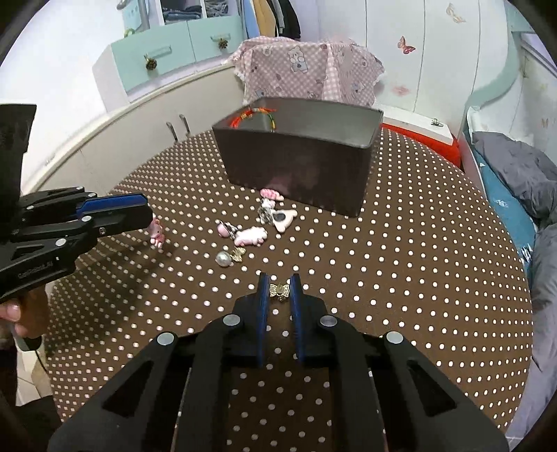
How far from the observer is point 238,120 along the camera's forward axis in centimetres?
20.1

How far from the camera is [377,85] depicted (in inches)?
44.97

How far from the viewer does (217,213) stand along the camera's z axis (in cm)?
19.7

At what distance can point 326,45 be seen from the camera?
61.2cm

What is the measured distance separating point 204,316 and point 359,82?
4.186 ft

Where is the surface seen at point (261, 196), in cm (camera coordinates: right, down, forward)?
(-1.4, -2.8, 20.3)

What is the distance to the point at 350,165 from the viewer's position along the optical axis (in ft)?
0.460

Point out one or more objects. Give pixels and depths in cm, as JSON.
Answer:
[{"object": "box", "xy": [299, 170], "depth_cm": 16.7}]

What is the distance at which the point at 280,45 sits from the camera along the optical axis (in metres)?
0.699

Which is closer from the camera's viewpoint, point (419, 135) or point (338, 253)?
point (338, 253)

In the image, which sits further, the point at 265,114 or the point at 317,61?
the point at 317,61

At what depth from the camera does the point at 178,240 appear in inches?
7.09

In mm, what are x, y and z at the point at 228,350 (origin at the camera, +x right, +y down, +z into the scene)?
(-17, 43, 65)

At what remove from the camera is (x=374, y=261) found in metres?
0.145

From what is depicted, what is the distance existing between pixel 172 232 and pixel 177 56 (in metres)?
0.918

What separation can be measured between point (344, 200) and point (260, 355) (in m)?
0.134

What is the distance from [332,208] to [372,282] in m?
0.072

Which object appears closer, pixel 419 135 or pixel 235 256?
pixel 235 256
